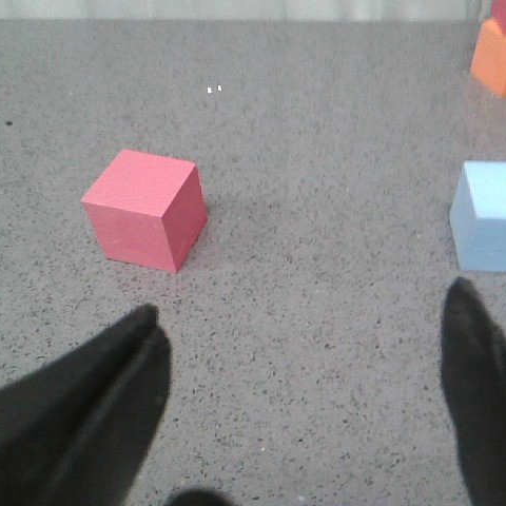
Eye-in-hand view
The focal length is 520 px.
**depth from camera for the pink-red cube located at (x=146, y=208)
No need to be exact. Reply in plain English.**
The camera sees the pink-red cube located at (x=146, y=208) at a depth of 35 cm.

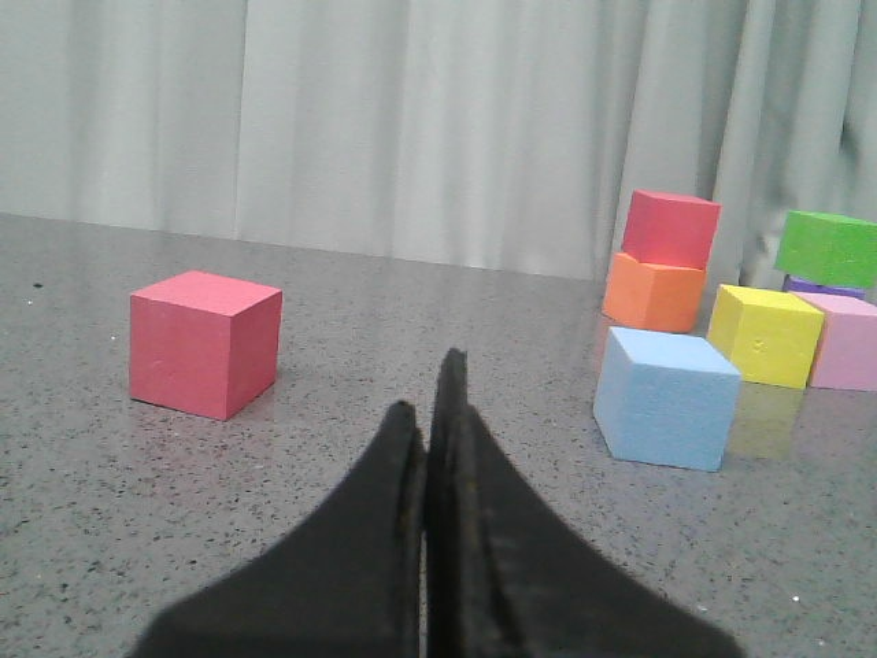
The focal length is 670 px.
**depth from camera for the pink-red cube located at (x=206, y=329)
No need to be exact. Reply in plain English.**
The camera sees the pink-red cube located at (x=206, y=329) at a depth of 35 cm.

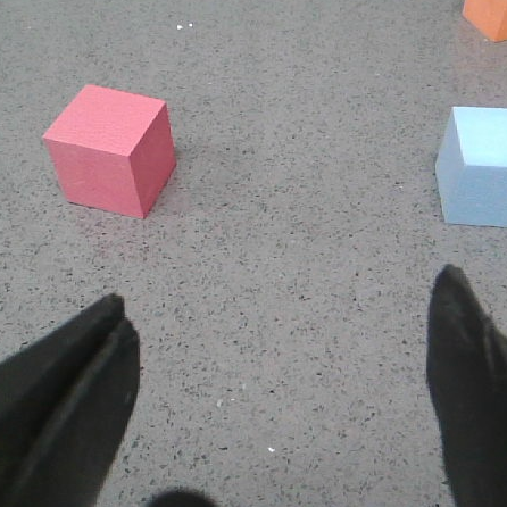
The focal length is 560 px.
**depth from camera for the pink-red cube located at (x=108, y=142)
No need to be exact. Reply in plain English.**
The camera sees the pink-red cube located at (x=108, y=142) at a depth of 36 cm.

